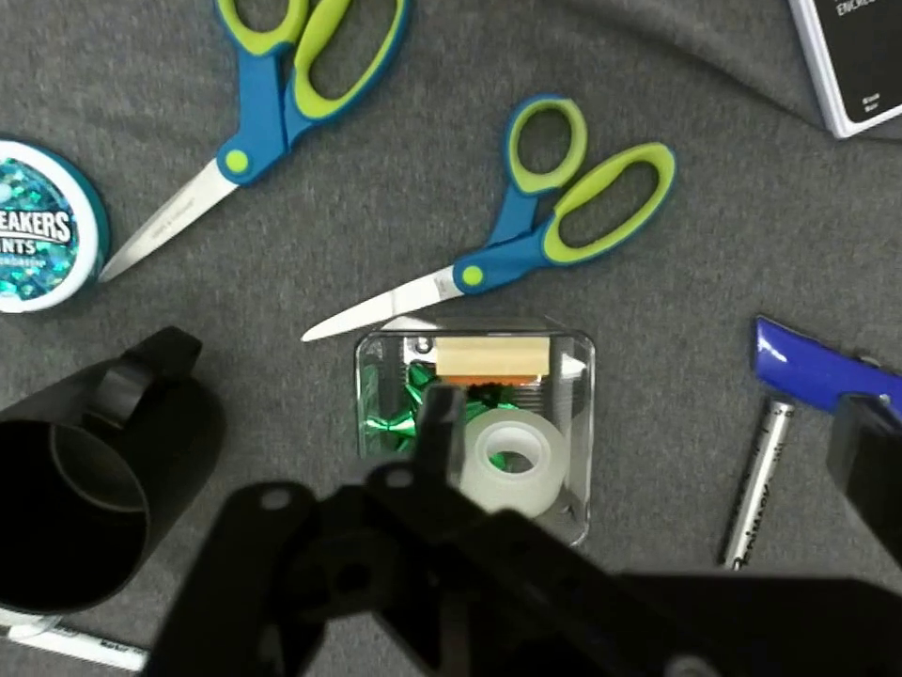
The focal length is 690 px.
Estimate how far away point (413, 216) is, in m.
0.34
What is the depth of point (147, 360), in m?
0.27
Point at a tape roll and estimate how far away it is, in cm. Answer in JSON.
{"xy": [507, 431], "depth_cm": 33.4}
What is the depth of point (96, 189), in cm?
32.8
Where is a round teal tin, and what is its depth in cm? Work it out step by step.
Location: (14, 210)
Endpoints: (17, 142), (17, 312)
Size in the image = 312 - 142 = 170 px
Real size ~ 7.7 cm
Distance = focal length * real size / size in the image = 690 * 7.7 / 170 = 31.3 cm
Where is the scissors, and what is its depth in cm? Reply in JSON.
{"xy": [277, 114], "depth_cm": 31.8}
